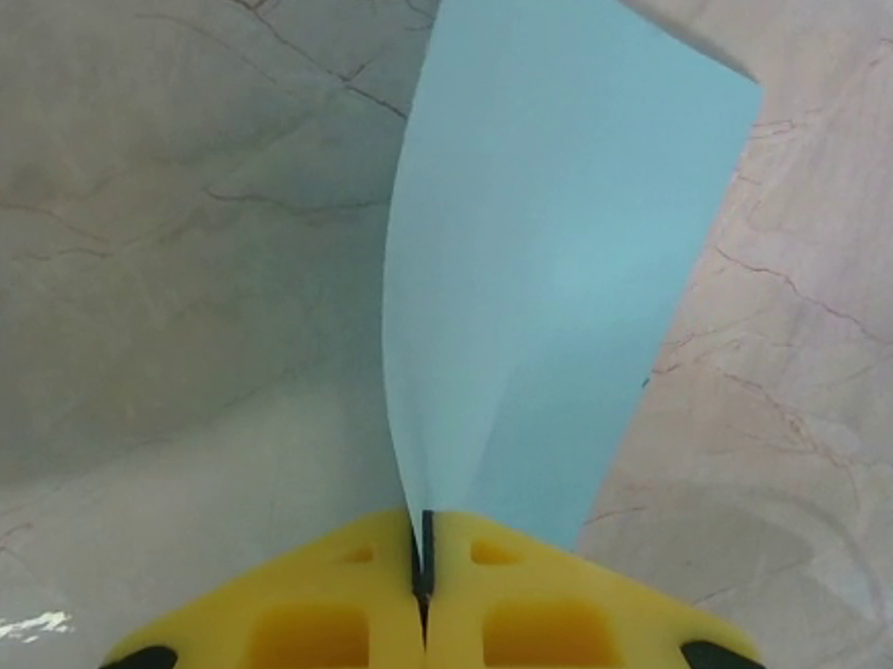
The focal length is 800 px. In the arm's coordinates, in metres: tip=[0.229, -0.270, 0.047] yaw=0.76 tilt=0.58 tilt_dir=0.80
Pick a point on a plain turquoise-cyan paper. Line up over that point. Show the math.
Plain turquoise-cyan paper: pixel (573, 143)
Going straight down, the gripper lands at: (308, 423)
Error right in the picture ~ 0.045 m
Error up in the picture ~ 0.034 m
Picture right, in the arm's axes = (cos(yaw), sin(yaw)) = (cos(0.76), sin(0.76)) = (0.725, 0.689)
Picture up, in the arm's axes = (-sin(yaw), cos(yaw)) = (-0.689, 0.725)
Move = error right * picture right + error up * picture up = 0.045 * (0.725, 0.689) + 0.034 * (-0.689, 0.725) = (0.009, 0.056) m
Target = tip + move = (0.229, -0.270) + (0.009, 0.056) = (0.238, -0.214) m
Distance to move = sqrt(0.009**2 + 0.056**2) = 0.057 m
Lined up to begin with (within 0.02 m)? 0.057 >= 0.02, so no
